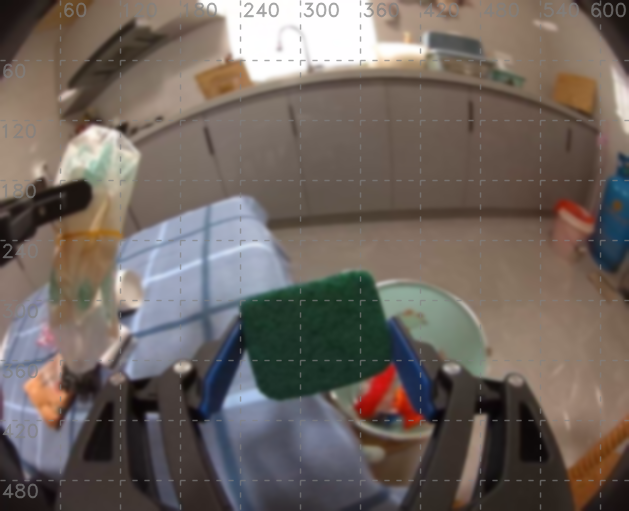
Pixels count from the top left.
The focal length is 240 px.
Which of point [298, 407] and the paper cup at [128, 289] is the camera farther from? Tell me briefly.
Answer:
The paper cup at [128, 289] is deeper.
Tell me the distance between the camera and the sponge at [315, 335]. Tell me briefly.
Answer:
Somewhere near 10.5 cm.
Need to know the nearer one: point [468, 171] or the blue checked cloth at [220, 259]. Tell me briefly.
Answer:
That would be the blue checked cloth at [220, 259].
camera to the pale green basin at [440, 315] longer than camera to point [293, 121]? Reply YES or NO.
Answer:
NO
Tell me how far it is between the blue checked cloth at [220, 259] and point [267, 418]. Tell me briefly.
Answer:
Roughly 21.8 cm in a straight line.
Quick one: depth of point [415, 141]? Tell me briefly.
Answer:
Its depth is about 94.0 cm.
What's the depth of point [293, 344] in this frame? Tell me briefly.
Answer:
About 10.4 cm from the camera.
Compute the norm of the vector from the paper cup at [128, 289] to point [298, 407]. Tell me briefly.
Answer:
About 25.1 cm apart.
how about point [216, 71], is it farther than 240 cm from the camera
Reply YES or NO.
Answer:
NO
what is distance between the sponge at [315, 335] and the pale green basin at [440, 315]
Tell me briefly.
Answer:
My estimate is 30.1 cm.
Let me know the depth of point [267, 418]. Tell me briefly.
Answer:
The depth is 13.7 cm.
